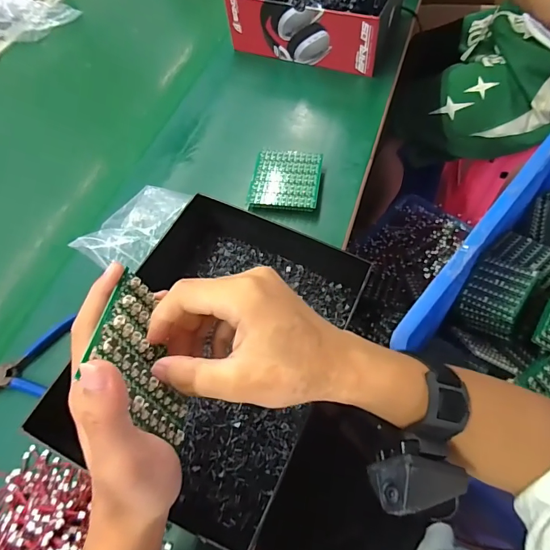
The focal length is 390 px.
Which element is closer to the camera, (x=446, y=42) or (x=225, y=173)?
(x=225, y=173)

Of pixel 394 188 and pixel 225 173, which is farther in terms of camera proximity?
pixel 394 188

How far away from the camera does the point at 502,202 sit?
19.60 inches

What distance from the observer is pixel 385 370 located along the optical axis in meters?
0.235

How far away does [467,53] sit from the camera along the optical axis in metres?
0.909

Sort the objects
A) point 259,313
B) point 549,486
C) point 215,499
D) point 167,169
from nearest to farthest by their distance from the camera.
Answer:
point 259,313, point 549,486, point 215,499, point 167,169

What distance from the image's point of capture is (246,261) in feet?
1.312

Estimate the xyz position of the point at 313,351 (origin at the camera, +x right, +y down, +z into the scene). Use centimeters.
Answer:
(2.2, 4.3, 22.4)

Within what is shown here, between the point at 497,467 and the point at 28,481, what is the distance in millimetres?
377

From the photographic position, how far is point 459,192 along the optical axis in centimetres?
111.4

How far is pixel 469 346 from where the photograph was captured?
1.816 feet

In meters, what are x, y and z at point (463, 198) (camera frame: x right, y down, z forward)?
(0.545, -0.220, 1.087)

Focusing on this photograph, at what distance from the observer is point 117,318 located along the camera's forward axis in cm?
23.2

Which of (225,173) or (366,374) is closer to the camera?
(366,374)

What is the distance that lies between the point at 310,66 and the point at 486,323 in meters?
0.490

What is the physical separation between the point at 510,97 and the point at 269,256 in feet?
2.311

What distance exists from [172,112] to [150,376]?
1.546 feet

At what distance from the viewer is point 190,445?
0.327m

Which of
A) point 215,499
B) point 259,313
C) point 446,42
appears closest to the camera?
point 259,313

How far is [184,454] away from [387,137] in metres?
0.813

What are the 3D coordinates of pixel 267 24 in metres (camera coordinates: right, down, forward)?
(-0.012, -0.384, 0.579)

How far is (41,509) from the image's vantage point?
1.074 feet

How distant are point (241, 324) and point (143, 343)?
0.216 feet
